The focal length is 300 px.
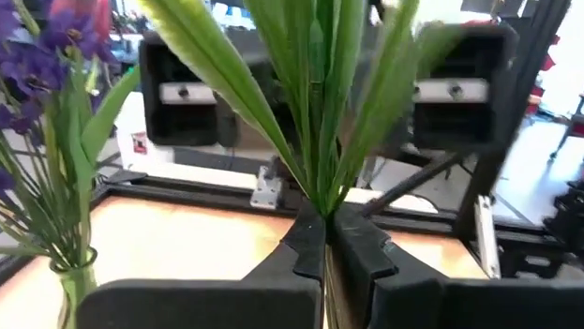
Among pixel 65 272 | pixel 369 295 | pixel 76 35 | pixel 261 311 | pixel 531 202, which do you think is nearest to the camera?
pixel 261 311

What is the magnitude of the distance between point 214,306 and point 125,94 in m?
0.248

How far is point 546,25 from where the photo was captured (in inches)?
18.19

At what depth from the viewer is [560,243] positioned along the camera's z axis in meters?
0.629

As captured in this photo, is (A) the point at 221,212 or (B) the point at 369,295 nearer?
(B) the point at 369,295

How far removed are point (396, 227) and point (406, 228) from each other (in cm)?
2.0

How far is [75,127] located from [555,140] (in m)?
5.110

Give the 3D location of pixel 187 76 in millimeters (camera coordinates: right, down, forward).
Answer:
(-58, -48, 168)

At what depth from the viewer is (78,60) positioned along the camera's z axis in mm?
218

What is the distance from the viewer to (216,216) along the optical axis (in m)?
0.590

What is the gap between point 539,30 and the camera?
0.467 meters

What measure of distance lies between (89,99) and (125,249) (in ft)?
1.059

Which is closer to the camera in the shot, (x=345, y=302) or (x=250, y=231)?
(x=345, y=302)

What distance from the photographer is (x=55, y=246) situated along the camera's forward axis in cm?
25.8

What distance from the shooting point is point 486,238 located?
1.831ft

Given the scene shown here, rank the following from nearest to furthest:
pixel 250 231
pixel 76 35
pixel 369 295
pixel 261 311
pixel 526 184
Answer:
pixel 261 311
pixel 369 295
pixel 76 35
pixel 250 231
pixel 526 184

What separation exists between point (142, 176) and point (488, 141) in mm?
667

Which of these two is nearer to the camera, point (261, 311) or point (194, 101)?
point (261, 311)

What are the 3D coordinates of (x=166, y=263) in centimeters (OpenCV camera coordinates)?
(-19.1, 15.1, 46.0)

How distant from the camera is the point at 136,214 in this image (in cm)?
56.7

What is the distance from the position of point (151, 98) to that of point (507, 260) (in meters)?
0.750

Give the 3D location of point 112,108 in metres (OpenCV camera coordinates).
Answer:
(-0.139, -0.044, 0.238)

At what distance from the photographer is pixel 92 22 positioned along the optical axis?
0.692ft
